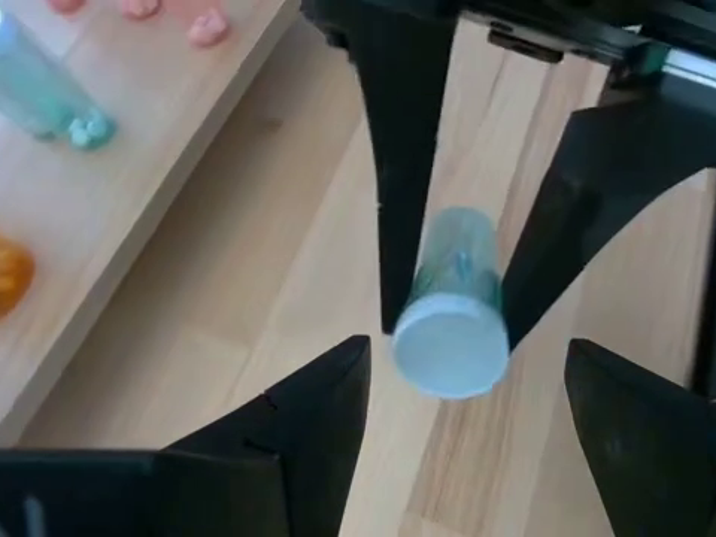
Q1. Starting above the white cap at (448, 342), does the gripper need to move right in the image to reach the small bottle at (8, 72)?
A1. no

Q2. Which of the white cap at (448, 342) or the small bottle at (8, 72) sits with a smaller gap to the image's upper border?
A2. the small bottle

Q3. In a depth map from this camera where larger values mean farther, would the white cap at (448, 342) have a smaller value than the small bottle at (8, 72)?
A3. yes

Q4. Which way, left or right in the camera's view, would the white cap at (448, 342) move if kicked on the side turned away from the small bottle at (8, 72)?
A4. left

